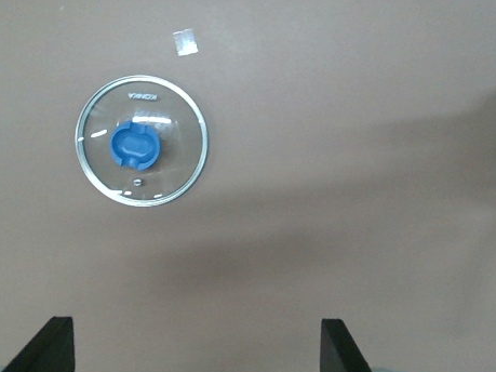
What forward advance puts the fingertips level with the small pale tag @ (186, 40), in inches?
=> I'd say 15.3 inches.
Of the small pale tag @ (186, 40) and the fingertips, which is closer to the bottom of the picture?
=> The fingertips are closer to the bottom edge than the small pale tag @ (186, 40).
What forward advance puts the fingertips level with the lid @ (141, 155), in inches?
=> I'd say 13.8 inches.
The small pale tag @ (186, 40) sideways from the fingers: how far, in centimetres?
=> My estimate is 4.1 centimetres to the left.
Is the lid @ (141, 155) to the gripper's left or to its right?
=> That's left.
